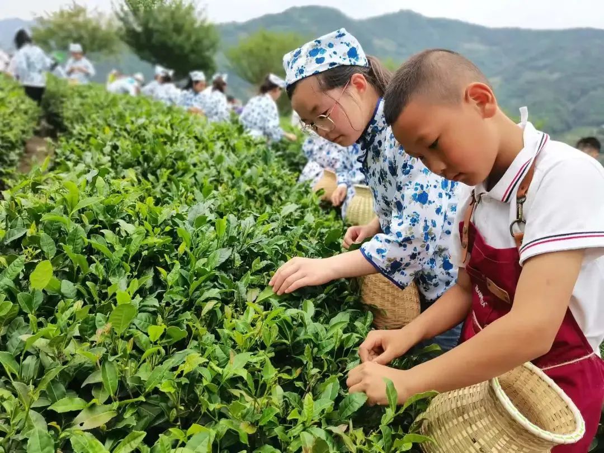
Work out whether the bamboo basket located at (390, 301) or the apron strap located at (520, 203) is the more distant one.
the bamboo basket
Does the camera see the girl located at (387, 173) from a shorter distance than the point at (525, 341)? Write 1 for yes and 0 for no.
0
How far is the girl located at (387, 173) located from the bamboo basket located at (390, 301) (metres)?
0.32 meters
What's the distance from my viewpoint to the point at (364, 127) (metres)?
1.86 meters
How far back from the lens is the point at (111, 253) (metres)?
1.60 meters
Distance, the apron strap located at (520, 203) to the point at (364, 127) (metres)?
0.54 meters
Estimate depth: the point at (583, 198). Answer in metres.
1.35 meters
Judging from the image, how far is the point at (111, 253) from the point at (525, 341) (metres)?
0.87 meters
